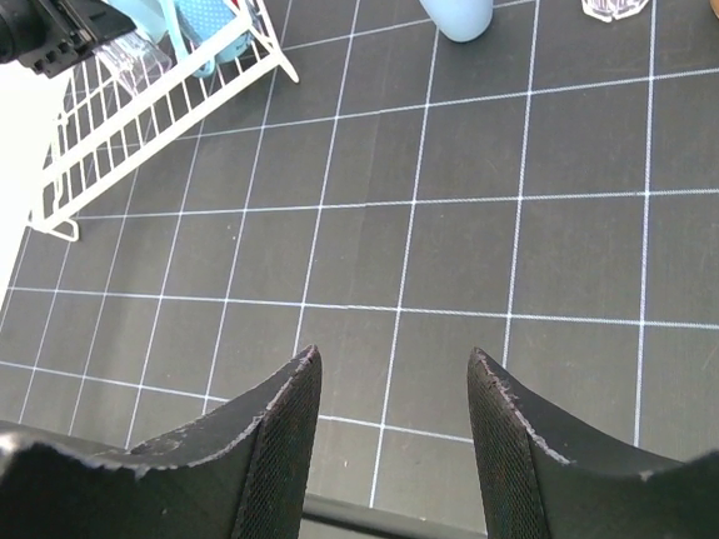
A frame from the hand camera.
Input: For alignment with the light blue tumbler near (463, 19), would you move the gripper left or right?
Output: Right
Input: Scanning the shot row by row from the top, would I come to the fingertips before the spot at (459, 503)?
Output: Yes
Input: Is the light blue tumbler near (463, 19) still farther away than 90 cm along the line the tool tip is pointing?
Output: No
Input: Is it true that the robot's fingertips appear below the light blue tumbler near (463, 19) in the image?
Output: Yes
